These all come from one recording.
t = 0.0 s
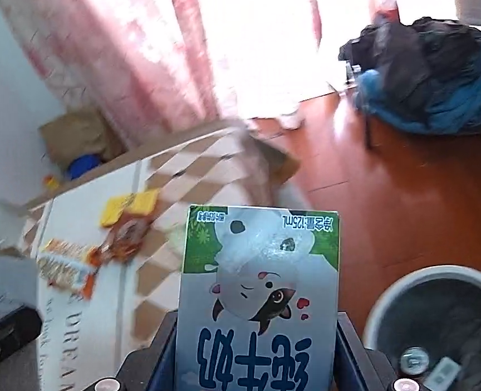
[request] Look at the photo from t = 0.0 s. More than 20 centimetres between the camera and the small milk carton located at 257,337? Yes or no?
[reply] No
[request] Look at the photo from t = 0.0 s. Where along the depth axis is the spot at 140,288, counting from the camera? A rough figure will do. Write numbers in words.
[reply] Forty-two centimetres
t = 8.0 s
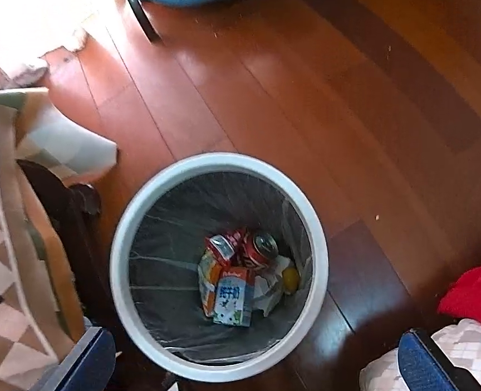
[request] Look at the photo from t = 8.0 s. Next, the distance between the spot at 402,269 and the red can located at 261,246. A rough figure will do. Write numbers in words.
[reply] Twenty-six centimetres
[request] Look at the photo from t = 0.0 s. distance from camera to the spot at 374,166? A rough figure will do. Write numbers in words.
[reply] One hundred one centimetres
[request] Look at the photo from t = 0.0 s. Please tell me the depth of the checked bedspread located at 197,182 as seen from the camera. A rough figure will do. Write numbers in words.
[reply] Fifty-two centimetres
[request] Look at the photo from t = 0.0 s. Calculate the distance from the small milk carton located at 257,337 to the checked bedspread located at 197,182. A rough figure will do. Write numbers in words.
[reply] Forty-four centimetres
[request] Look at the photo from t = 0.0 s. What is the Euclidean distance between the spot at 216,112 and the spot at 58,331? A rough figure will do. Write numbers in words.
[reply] Ninety-three centimetres
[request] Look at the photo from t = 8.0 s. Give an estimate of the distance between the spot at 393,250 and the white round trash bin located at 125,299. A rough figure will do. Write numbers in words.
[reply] Forty-six centimetres
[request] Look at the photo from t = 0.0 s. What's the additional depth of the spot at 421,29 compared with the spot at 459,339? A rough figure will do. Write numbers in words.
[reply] Thirty-eight centimetres
